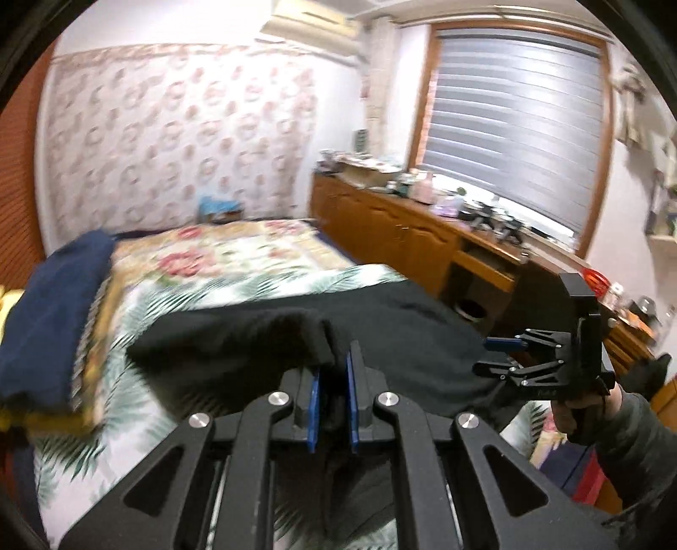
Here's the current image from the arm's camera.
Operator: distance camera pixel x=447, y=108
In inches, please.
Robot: Pixel x=447, y=108 sits about 60.1 inches away.
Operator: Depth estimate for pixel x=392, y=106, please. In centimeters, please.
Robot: Approximately 183.0 centimeters.
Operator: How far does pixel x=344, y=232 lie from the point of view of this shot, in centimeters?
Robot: It's 204.3 centimeters away.
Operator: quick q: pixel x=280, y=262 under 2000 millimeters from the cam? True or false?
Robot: True.
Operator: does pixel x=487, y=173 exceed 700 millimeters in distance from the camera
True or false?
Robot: True.
